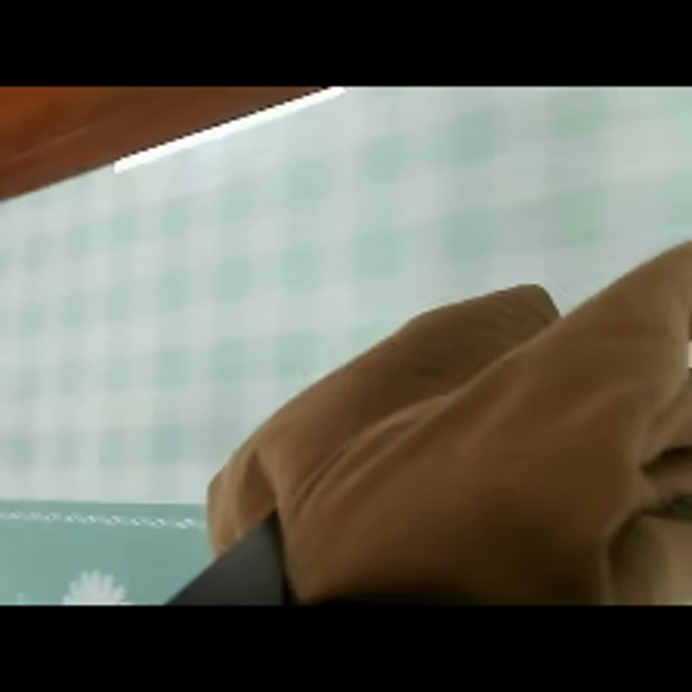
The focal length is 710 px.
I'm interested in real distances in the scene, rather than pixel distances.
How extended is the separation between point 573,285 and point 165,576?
46.4cm

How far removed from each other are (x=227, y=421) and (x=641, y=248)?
37.9 centimetres

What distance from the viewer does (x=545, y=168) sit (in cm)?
52.3

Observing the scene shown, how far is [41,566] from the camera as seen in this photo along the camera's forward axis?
807 millimetres

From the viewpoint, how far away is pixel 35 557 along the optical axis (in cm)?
81.4

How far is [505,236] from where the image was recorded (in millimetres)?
538

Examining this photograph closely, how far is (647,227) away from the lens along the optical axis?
0.485 m

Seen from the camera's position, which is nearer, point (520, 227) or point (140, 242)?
point (520, 227)

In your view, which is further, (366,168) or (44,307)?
(44,307)

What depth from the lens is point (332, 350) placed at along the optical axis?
24.28 inches

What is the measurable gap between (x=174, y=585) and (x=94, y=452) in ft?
0.580

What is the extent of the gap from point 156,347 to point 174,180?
6.81 inches

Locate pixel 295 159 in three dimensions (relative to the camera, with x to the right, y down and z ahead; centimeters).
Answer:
(-0.5, -20.6, 64.8)

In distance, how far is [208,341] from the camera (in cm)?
69.3

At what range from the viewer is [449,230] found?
0.563m

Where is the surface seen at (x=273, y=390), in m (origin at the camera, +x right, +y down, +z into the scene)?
(-0.025, 0.006, 0.647)

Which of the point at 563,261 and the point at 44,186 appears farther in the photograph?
the point at 44,186

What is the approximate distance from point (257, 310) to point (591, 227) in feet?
0.971

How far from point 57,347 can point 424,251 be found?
457 mm

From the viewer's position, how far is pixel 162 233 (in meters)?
0.735

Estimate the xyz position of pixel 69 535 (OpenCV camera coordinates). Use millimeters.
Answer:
(-255, 168, 784)
